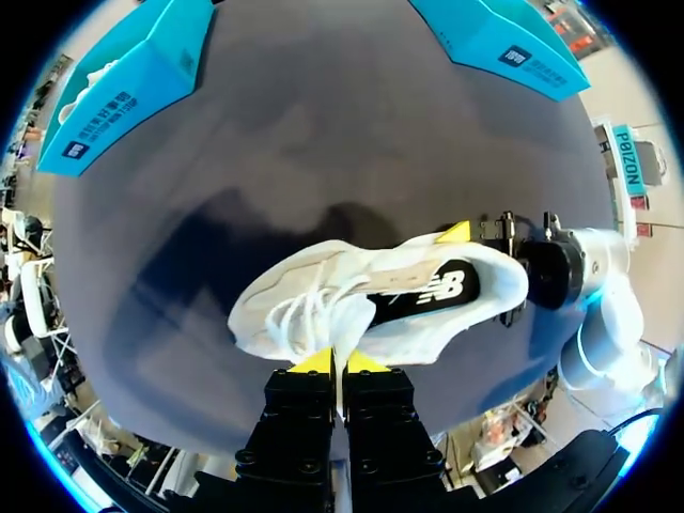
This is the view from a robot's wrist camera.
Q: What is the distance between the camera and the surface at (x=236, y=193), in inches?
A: About 9.3 in.
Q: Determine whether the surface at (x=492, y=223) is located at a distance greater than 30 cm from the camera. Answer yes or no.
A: No.
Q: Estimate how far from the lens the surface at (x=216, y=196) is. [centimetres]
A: About 23.4 cm.
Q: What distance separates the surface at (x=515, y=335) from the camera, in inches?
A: About 11.2 in.
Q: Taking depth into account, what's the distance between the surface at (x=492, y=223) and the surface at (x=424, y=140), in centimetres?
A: About 13.2 cm.
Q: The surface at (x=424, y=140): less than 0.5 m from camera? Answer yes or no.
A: Yes.
